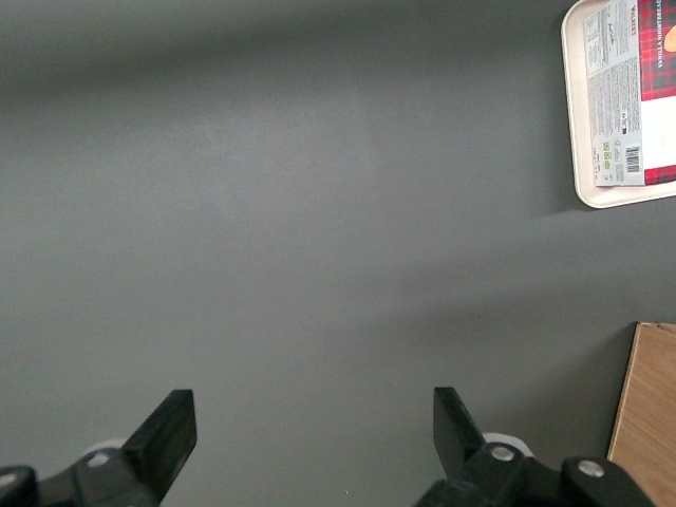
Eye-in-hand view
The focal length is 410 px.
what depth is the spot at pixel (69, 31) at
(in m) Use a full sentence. The distance between the lens and the spot at pixel (69, 31) is 0.521 metres.
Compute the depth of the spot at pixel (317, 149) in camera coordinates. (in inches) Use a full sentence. Relative to the camera, the spot at pixel (317, 149) sits at a depth of 21.1 inches.
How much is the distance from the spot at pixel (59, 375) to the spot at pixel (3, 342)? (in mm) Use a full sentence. In the real scene, the spot at pixel (59, 375) and the spot at pixel (3, 342) are separated by 106 millimetres, point to point.
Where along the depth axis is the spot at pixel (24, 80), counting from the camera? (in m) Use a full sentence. Seen from the camera, the spot at pixel (24, 80) lies at a depth of 0.533 metres.
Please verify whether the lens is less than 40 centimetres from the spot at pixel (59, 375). No.
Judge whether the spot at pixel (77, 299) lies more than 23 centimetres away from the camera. Yes.
